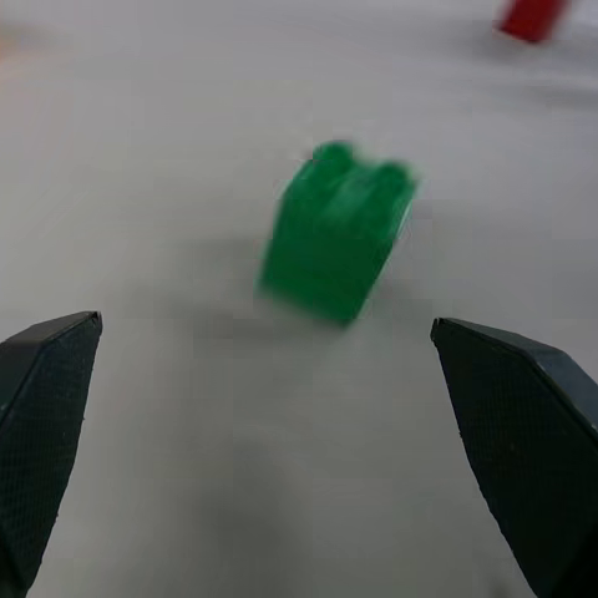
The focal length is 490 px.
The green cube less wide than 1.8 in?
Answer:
yes
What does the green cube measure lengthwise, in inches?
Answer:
1.9
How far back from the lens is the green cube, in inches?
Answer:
5.1
